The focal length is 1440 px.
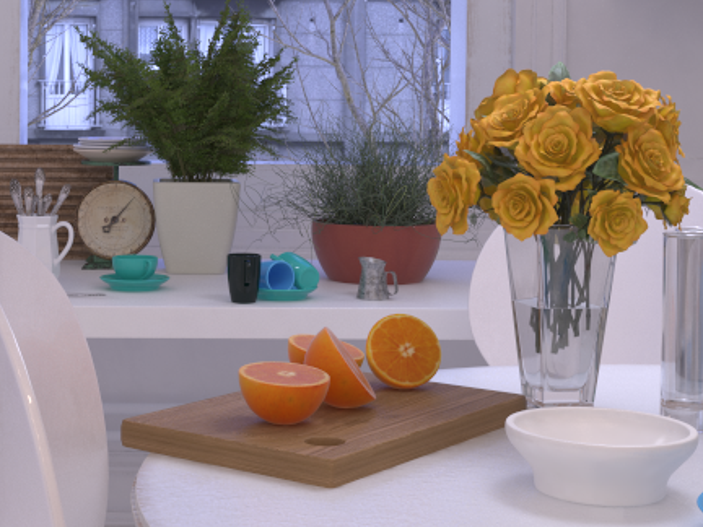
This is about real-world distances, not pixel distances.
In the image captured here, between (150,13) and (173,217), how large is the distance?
398 cm

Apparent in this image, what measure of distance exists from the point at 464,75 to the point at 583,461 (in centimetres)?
231

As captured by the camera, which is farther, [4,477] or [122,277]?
[122,277]

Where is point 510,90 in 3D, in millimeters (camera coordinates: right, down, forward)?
(155, -171, 1437)

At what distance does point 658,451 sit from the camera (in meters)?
1.12

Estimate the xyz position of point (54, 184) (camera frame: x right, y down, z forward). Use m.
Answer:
(-0.60, -0.16, 2.90)

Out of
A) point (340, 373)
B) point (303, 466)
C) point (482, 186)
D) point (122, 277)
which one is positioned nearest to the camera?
point (303, 466)

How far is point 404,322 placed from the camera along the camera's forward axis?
1.46m

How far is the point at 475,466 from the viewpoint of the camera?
1253mm

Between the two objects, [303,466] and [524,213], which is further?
[524,213]

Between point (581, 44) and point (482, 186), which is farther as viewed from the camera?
point (581, 44)

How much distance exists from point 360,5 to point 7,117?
358 cm

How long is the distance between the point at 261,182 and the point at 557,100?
194cm

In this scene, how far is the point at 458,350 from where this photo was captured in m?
3.37

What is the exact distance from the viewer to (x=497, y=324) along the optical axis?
7.03 feet

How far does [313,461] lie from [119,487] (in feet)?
7.23

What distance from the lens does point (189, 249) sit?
2.69 metres

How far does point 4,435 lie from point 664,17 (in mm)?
2715

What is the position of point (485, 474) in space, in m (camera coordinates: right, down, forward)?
(0.11, 0.17, 1.23)

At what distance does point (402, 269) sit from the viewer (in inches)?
102

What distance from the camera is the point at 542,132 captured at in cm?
135

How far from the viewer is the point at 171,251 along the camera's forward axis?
268 cm

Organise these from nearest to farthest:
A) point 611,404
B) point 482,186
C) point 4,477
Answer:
point 4,477 < point 482,186 < point 611,404
